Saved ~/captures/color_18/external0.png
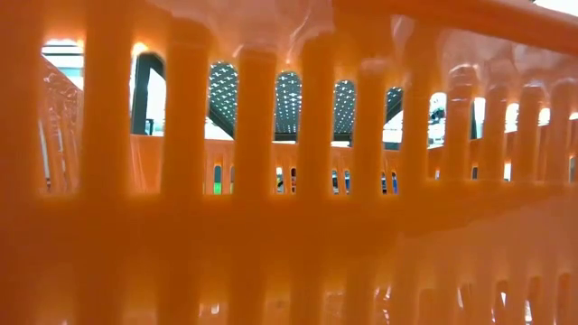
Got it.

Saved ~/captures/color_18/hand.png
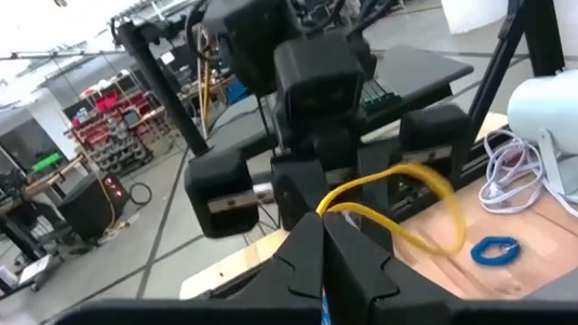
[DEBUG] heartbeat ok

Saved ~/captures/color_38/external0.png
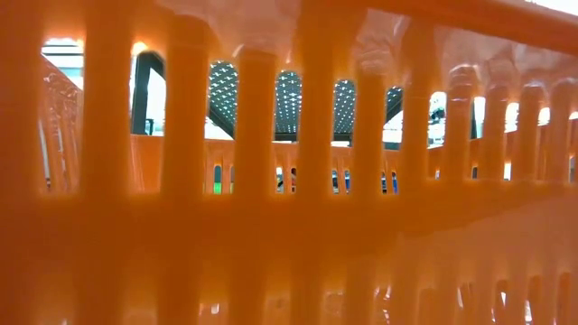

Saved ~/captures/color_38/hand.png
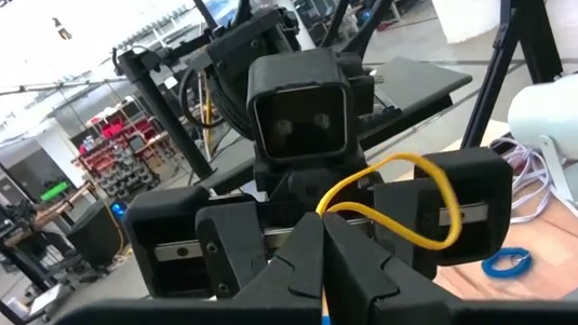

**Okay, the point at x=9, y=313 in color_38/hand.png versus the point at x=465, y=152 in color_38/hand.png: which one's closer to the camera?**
the point at x=465, y=152 in color_38/hand.png

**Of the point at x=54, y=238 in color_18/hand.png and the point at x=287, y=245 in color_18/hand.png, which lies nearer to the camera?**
the point at x=287, y=245 in color_18/hand.png

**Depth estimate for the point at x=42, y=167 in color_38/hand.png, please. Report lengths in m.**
4.73 m

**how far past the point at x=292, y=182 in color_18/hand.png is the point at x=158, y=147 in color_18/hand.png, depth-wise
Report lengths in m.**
5.31 m

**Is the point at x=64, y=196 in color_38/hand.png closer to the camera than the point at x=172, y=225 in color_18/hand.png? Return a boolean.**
false

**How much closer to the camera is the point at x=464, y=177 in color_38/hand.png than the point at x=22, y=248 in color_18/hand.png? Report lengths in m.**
3.49 m

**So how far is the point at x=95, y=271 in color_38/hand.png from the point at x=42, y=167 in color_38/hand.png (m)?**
1.89 m

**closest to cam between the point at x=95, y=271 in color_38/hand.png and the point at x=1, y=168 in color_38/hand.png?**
the point at x=95, y=271 in color_38/hand.png

